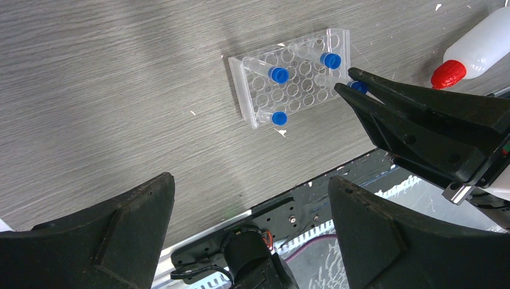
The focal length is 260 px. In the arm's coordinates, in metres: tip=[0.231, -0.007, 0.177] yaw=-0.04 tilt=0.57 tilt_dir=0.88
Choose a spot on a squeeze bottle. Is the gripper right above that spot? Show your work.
Squeeze bottle: pixel (482, 46)
Where the gripper would land: (198, 104)
Error right in the image ≈ 0.391 m
Error up in the image ≈ 0.055 m
Image right, in the arm's axes = (cos(yaw), sin(yaw)) = (cos(-0.04), sin(-0.04)) = (0.999, -0.040)
Image up, in the arm's axes = (-sin(yaw), cos(yaw)) = (0.040, 0.999)
Move = error right · image right + error up · image up = 0.391 · (0.999, -0.040) + 0.055 · (0.040, 0.999) = (0.393, 0.039) m
Target = tip + move = (0.231, -0.007) + (0.393, 0.039) = (0.624, 0.032) m
Length of the move = √(0.393² + 0.039²) = 0.395 m
Lined up (within 0.02 m)? 0.395 ≥ 0.02, so no
